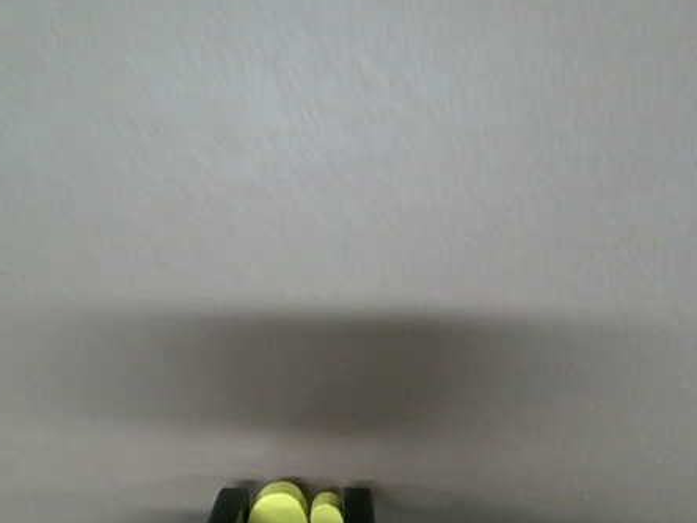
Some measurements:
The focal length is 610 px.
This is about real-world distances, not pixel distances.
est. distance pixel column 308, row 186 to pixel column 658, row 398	4 in
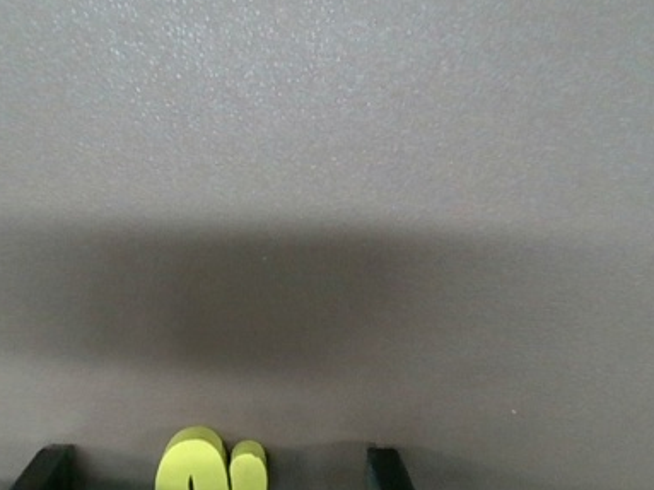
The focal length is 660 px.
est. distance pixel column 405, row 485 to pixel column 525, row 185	3 in
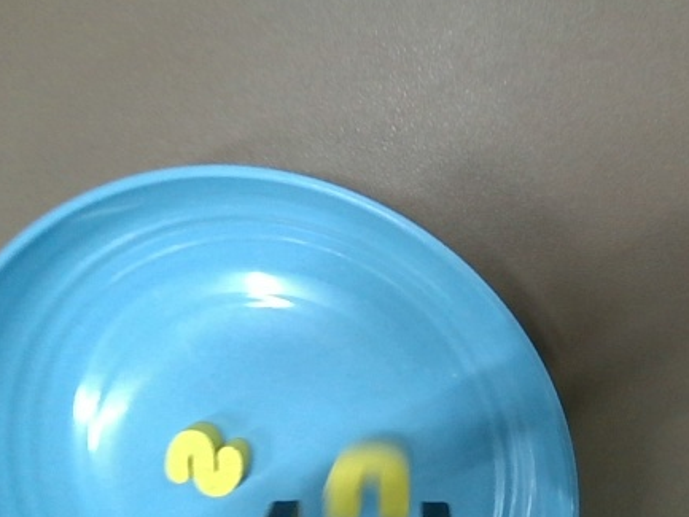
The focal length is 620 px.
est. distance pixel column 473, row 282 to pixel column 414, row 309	1 in
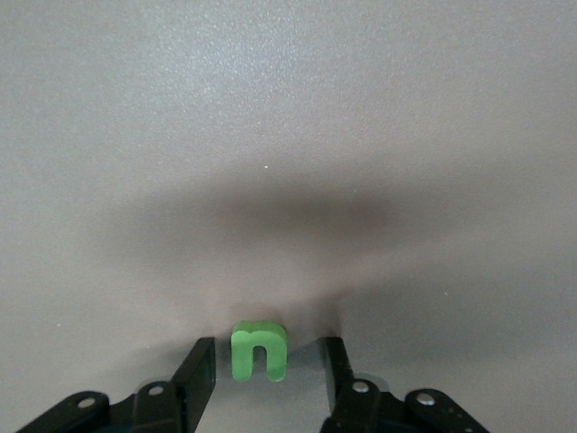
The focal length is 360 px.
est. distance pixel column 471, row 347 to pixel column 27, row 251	8 in
